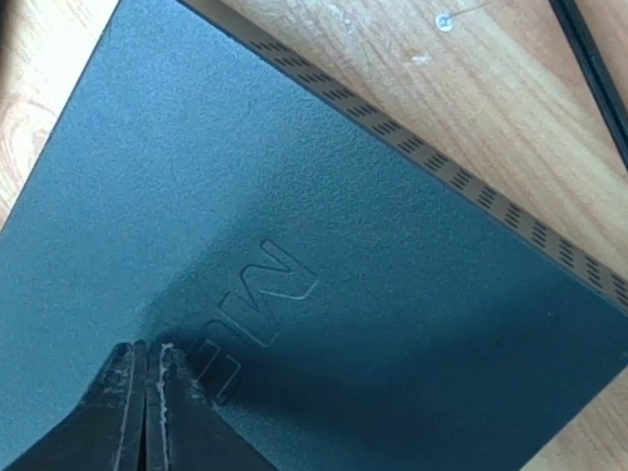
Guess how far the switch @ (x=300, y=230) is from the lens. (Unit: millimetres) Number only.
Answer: 136
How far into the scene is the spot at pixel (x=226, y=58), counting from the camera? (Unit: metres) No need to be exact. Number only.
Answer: 0.13
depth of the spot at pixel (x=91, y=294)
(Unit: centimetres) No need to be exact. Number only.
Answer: 15
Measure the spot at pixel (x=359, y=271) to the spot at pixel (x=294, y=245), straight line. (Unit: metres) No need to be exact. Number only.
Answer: 0.01
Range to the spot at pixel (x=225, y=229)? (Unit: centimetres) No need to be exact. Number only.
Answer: 14
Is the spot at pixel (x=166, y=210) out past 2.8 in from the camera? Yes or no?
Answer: yes
